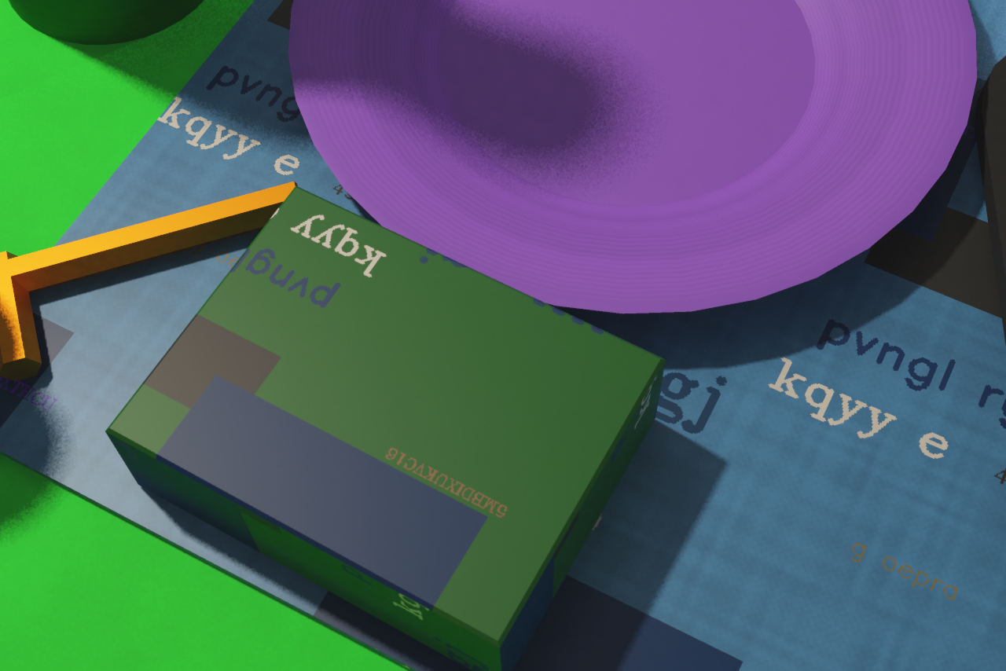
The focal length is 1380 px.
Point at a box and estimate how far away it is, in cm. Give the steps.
Position in the image: (393, 427)
Endpoints: (200, 309), (592, 528)
Span in the image = √((592 − 200)² + (528 − 309)²) = 449 px
Actual span ≈ 9.1 cm
Depth = focal length × actual span / span in the image = 1380 × 9.1 / 449 = 28.0 cm
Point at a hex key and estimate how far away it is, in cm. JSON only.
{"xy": [112, 258], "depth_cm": 31.5}
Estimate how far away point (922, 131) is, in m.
0.319
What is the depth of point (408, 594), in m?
0.252
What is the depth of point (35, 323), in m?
0.314
